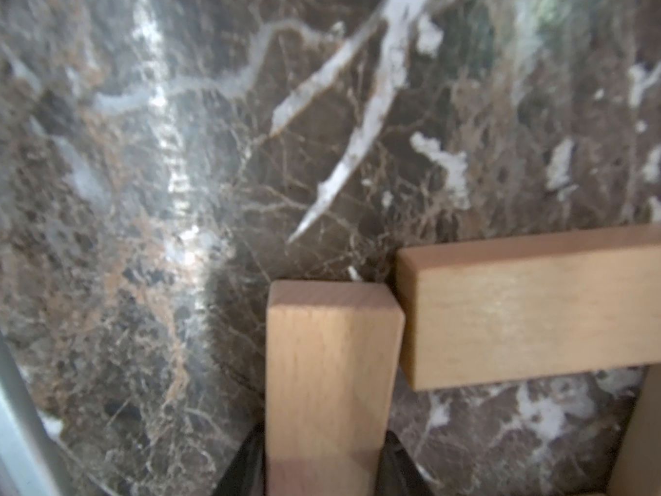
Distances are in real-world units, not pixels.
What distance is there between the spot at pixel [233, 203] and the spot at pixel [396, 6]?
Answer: 49 mm
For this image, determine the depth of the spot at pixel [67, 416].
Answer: 86 mm
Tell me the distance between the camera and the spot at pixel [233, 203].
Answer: 74 mm
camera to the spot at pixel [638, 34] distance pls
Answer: 73 mm
